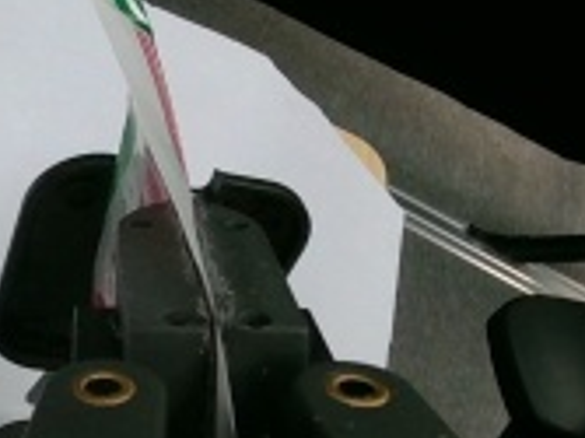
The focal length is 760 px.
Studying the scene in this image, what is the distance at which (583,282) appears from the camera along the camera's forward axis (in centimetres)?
164.5

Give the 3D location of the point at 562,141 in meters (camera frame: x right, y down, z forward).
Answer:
(0.468, -0.139, 1.509)

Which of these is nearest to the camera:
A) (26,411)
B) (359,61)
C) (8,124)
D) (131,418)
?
(131,418)

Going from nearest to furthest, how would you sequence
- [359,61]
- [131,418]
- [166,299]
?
[131,418] → [166,299] → [359,61]

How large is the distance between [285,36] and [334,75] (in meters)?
0.131

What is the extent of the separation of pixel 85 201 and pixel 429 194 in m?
1.431

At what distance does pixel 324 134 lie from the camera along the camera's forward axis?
46.6 cm

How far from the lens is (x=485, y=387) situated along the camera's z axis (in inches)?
52.95

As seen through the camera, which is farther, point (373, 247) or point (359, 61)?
point (359, 61)

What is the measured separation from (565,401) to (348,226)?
13.9 cm

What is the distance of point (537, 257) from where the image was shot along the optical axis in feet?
5.054

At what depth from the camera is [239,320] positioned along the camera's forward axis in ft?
0.289

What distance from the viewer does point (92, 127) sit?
1.254 feet

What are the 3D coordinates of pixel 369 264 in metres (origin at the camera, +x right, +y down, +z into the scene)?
(0.038, 0.024, 0.421)

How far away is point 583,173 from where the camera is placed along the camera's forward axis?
1865 millimetres

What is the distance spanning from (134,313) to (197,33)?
0.399 m

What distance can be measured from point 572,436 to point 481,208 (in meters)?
1.227

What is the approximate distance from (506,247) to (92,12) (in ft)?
4.008

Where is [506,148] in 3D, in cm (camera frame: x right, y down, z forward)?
(44.3, -15.2, 178.2)

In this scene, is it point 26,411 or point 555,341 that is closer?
point 26,411

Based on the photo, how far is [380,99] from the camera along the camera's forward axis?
1.670 metres

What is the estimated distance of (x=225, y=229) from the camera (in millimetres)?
124

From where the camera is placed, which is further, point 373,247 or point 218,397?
point 373,247
